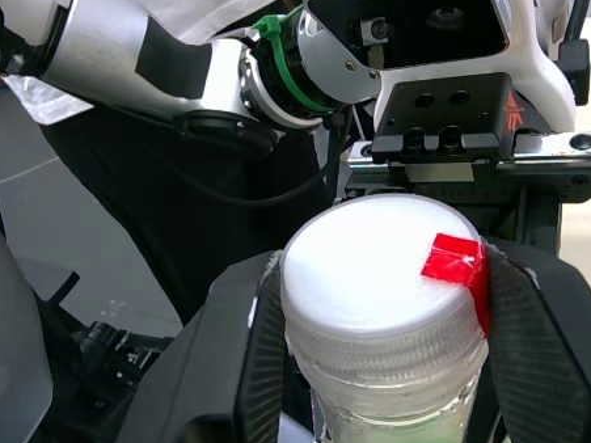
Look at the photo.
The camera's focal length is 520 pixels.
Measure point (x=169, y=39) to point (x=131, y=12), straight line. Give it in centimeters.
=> 2.6 cm.
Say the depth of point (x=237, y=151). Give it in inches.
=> 13.0 in.
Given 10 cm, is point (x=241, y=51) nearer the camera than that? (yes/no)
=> No.
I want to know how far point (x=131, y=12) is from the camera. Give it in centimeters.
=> 28.9 cm.
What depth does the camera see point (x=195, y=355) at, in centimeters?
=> 6.7 cm.
